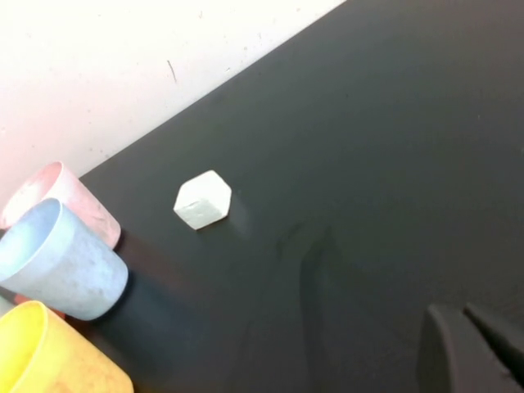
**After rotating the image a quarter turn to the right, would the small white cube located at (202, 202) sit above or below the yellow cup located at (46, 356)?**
below

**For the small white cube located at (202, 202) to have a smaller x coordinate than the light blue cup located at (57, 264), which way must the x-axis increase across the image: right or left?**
left

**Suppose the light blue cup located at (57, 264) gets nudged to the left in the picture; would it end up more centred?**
no

